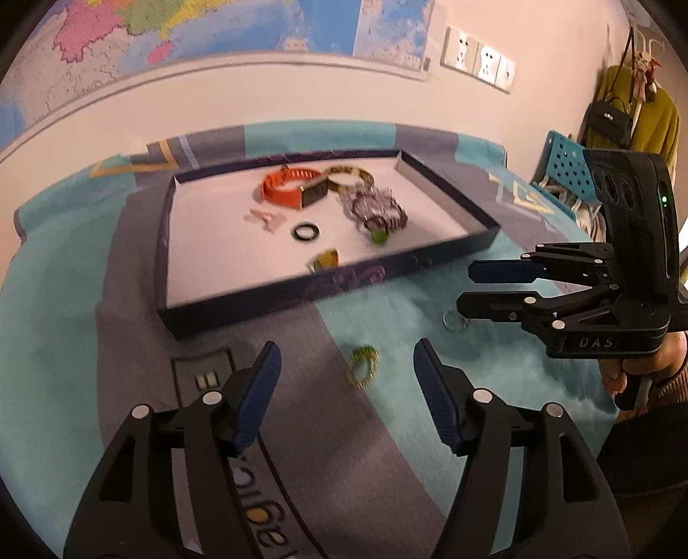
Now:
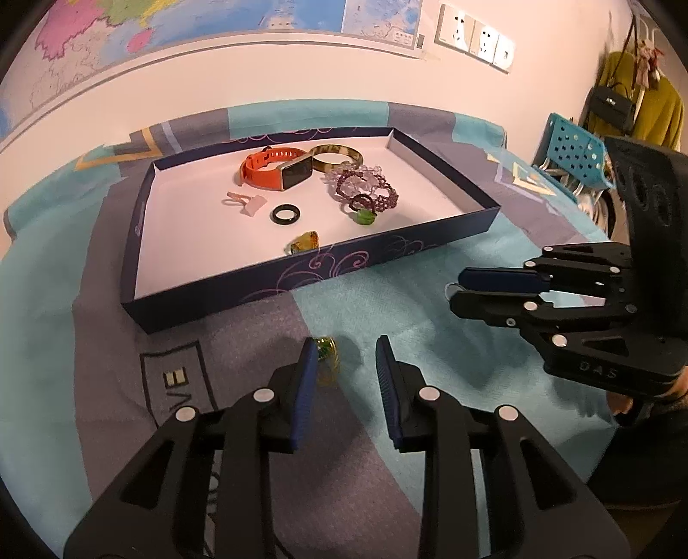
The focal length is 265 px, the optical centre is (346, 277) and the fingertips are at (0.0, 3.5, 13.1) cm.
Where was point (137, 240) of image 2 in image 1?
[165, 250]
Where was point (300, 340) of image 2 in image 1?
[324, 346]
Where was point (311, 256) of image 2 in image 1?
[332, 271]
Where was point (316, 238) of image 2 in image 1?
[336, 255]
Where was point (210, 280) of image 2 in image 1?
[239, 291]
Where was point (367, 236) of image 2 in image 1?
[382, 254]
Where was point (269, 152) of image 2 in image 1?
[287, 172]
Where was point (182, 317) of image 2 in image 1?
[212, 324]
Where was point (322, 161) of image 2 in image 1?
[336, 183]
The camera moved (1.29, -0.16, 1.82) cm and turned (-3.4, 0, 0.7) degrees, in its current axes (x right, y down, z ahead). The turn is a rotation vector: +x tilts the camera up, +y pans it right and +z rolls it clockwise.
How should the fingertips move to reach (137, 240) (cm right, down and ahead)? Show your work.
Match in image 1: (165, 250)
Lens distortion: too large to triangulate
Estimated depth ≈ 13.9 cm
Right of the camera ≈ -14.4 cm
Down from the camera ≈ -2.6 cm
Offset = (right, down, depth) - fingertips = (-14.4, -2.6, 13.9) - (0.0, 3.5, 13.1) = (-14.4, -6.1, 0.8) cm
Would closing now pinch that exact spot? no
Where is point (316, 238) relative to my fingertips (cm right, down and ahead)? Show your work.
Match in image 1: (336, 255)
Lens distortion: small
With the camera's turn undone = (336, 255) rotated by (3.4, 0, -0.7) degrees = (336, 239)
Parallax in x = 336 - 316 = 20 px
Pixels from centre = 336 - 346 = -10 px
Depth = (focal length · move right - pixels from centre · move ahead) / parallax = (265 · 1.29 - (-10) · 1.82) / 20 = (341.85 - (-18.2)) / 20 = 360.05 / 20 = 18.0 cm
Right of the camera = (x - centre x) · depth / focal length = (316 - 346) · 18.0 / 265 = -2.0 cm
Down from the camera = (y - centre y) · depth / focal length = (238 - 277) · 18.0 / 265 = -2.6 cm
Offset = (right, down, depth) - fingertips = (-2.0, -2.6, 18.0) - (0.0, 3.5, 13.1) = (-2.0, -6.1, 4.9) cm
Would closing now pinch that exact spot? no
